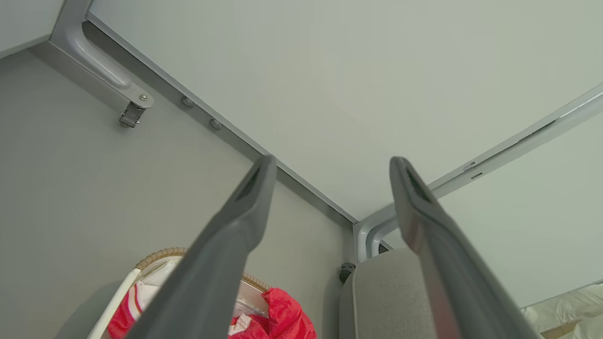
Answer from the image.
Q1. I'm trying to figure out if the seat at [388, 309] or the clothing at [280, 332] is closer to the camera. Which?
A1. the clothing

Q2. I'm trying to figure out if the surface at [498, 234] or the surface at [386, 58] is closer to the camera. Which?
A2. the surface at [386, 58]

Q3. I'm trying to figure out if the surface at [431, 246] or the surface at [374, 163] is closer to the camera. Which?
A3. the surface at [431, 246]

